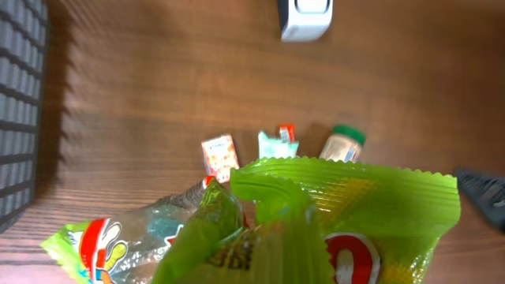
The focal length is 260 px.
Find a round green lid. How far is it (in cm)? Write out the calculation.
Position in the image: (342, 129)
Edges: (335, 126), (365, 140)
Span in pixels = sqrt((365 - 335)^2 + (140 - 126)^2) = 33 px
Actual span ≈ 6.1 cm
Distance = focal length * actual span / span in pixels = 260 * 6.1 / 33 = 48.1 cm
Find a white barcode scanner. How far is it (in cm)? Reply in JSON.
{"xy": [304, 14], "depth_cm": 45.2}
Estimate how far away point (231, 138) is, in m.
0.444
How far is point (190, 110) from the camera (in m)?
0.452
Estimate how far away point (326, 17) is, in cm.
46.8
